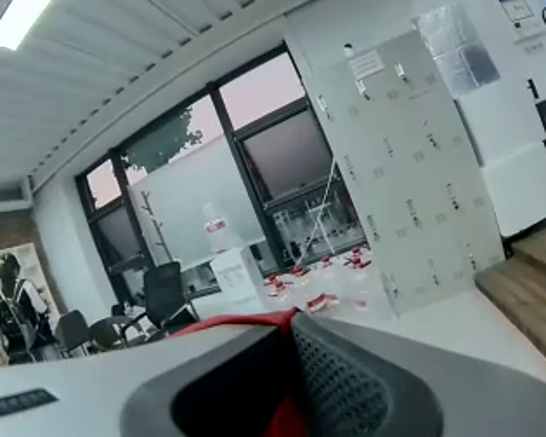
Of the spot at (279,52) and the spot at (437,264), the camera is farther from the spot at (279,52).
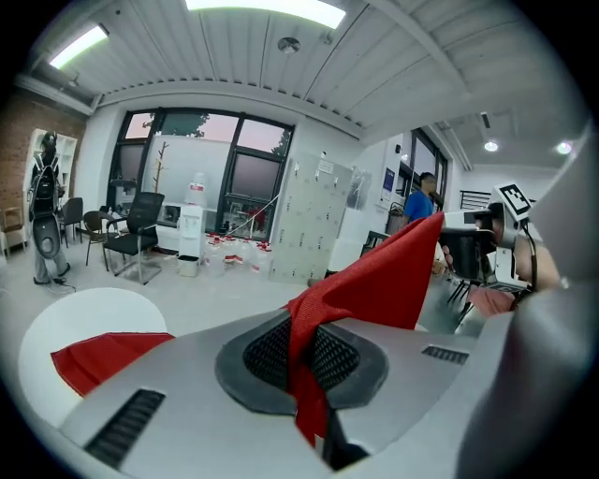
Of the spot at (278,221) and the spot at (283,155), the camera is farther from the spot at (283,155).
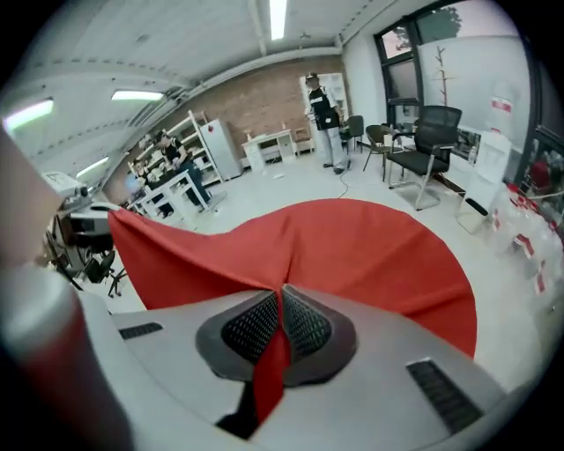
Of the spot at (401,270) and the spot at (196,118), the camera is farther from the spot at (196,118).
